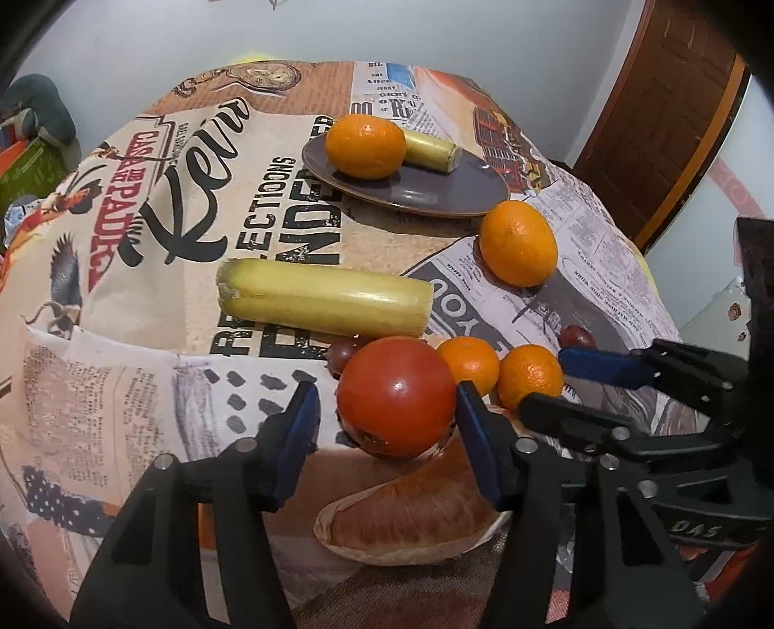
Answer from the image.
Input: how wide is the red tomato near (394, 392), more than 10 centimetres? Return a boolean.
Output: false
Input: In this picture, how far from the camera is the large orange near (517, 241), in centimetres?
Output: 17.2 centimetres or so.
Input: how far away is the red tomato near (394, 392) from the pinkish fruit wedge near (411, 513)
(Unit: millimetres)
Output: Approximately 49 millimetres.
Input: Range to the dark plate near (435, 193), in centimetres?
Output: It's about 24.7 centimetres away.
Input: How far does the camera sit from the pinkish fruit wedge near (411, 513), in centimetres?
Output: It's about 9.3 centimetres away.
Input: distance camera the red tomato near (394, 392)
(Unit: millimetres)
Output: Estimated at 99 millimetres.
